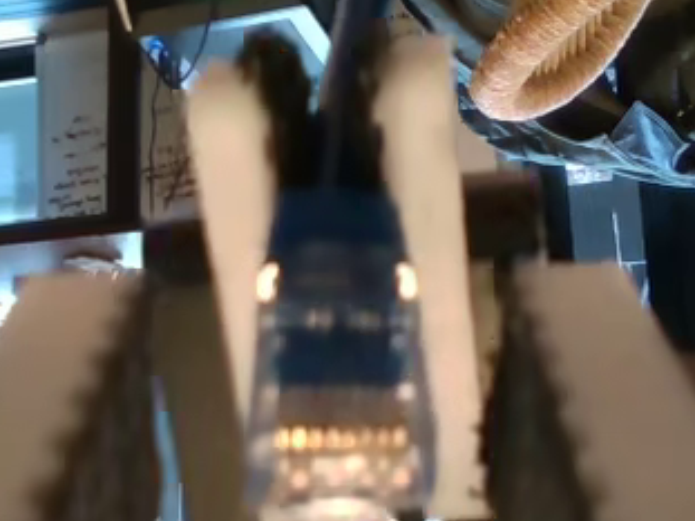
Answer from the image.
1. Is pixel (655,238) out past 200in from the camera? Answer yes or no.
no
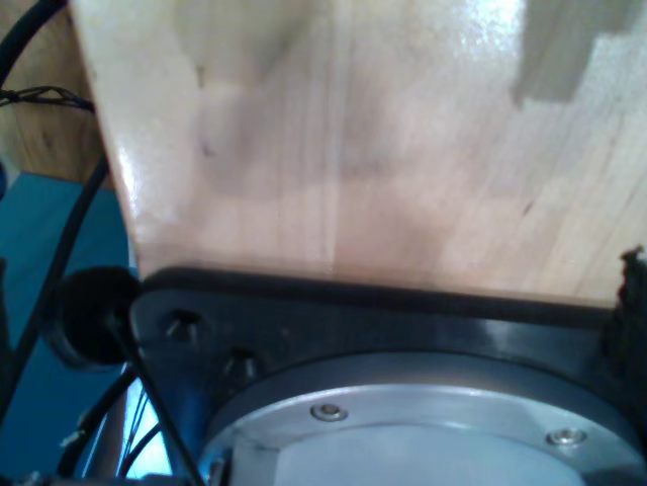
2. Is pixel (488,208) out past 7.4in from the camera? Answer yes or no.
no
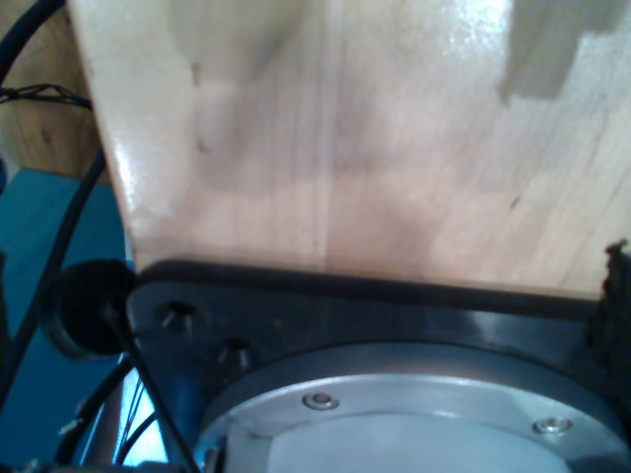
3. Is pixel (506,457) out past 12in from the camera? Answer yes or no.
no
